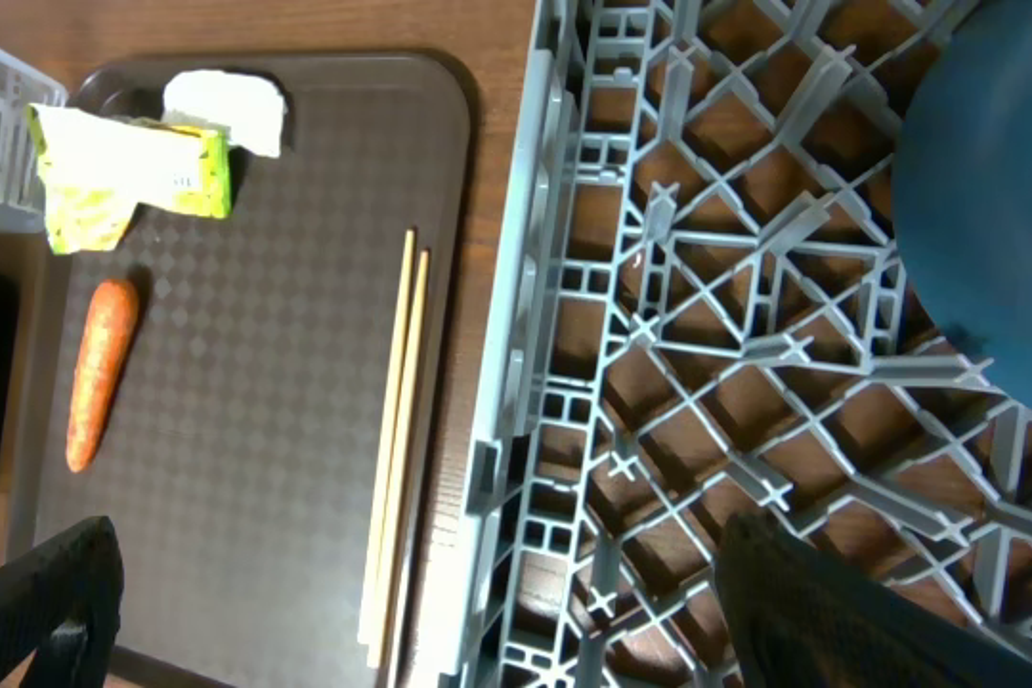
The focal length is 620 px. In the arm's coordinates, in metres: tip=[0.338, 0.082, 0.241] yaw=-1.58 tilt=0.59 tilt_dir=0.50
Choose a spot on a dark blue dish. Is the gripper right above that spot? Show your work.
Dark blue dish: pixel (977, 192)
Spot straight below the gripper: (571, 443)
Offset right in the picture: about 0.144 m
Offset up in the picture: about 0.095 m
Picture right, in the arm's axes = (cos(yaw), sin(yaw)) = (cos(-1.58), sin(-1.58)) = (-0.009, -1.000)
Picture up, in the arm's axes = (-sin(yaw), cos(yaw)) = (1.000, -0.009)
Move = offset right * picture right + offset up * picture up = 0.144 * (-0.009, -1.000) + 0.095 * (1.000, -0.009) = (0.094, -0.145) m
Target = tip + move = (0.338, 0.082) + (0.094, -0.145) = (0.432, -0.063) m
Distance to move = sqrt(0.094^2 + (-0.145)^2) = 0.173 m
Lined up (within 0.02 m)? 0.173 >= 0.02, so no
